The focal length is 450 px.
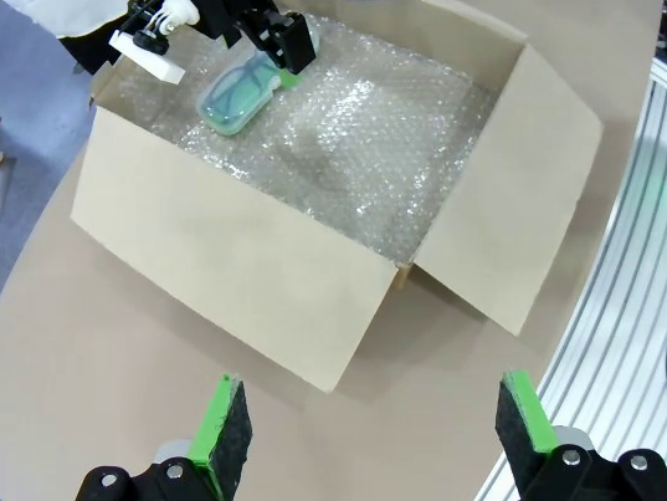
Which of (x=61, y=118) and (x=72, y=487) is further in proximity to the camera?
(x=61, y=118)

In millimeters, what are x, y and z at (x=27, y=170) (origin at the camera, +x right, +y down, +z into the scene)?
(-1350, -356, 1650)

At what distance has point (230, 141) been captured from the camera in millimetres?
474

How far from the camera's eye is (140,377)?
43.3cm

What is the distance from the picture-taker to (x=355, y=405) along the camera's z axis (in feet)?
1.34

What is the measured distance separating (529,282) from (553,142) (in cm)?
13.2

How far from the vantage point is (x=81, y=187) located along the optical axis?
1.409 feet

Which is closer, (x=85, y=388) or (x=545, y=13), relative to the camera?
(x=85, y=388)

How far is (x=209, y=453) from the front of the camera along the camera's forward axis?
10.1 cm

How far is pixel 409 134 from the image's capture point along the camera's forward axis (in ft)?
1.51

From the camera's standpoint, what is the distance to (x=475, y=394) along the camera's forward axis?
0.40 m

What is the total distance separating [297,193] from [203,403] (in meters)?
0.23

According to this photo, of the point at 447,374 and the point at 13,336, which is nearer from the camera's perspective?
the point at 447,374

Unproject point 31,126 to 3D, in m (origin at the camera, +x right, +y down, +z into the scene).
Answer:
(-1.403, -0.580, 1.708)

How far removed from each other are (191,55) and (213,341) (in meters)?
0.33

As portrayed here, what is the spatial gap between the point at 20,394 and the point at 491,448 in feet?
1.76

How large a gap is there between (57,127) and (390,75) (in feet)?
5.89

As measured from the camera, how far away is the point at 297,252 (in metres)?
0.36

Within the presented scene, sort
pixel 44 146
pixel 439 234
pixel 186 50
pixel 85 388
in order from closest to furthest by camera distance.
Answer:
pixel 439 234
pixel 85 388
pixel 186 50
pixel 44 146

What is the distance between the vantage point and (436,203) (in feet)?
1.44

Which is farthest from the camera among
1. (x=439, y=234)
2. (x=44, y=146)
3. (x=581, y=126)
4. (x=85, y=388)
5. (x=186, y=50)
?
(x=44, y=146)

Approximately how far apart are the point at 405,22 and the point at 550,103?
0.18m

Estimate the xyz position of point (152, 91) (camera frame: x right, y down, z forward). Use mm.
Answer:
(-206, -180, 461)
